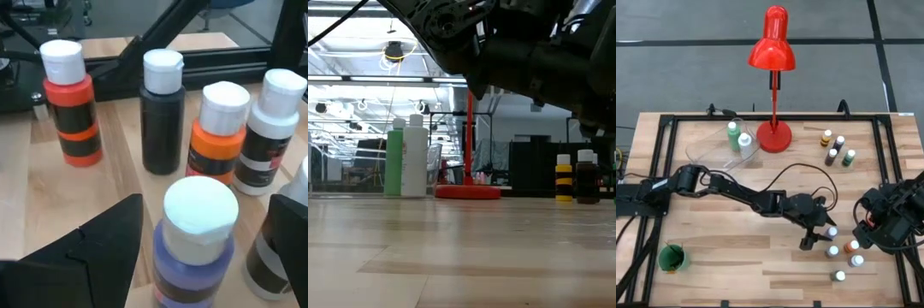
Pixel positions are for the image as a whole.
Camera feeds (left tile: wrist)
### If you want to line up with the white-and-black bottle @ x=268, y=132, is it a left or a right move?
right

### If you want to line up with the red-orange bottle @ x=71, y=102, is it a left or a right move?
left

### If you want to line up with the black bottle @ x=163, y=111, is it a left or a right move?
left

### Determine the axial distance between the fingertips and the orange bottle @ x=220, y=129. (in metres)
0.059

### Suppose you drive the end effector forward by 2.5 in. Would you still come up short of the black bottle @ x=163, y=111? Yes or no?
yes

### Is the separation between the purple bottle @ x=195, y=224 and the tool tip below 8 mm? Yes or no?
no

